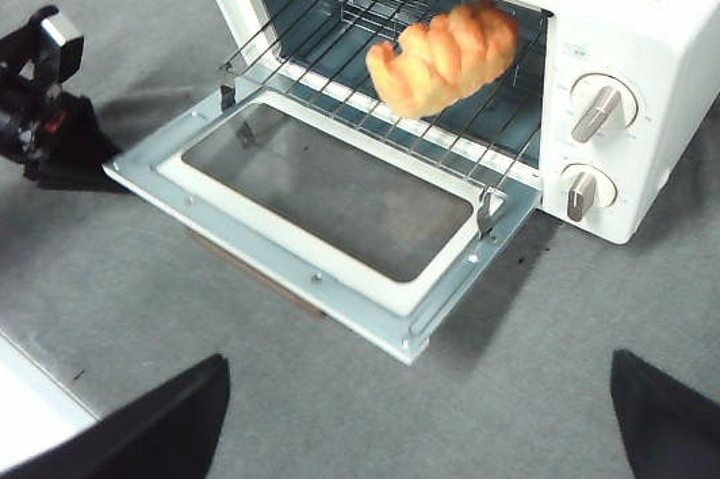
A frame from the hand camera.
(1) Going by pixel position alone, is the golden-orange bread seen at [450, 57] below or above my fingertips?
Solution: In the camera image, the golden-orange bread seen at [450, 57] is above the fingertips.
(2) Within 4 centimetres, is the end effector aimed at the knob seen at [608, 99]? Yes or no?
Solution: no
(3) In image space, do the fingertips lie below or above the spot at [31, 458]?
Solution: The fingertips appear above the spot at [31, 458] in the camera image.
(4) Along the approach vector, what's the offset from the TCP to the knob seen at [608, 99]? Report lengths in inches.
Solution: Approximately 8.2 inches.
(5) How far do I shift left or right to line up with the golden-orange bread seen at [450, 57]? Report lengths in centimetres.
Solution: Probably 1.8 centimetres right.
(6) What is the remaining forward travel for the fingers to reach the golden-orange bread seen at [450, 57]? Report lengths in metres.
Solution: About 0.282 metres.
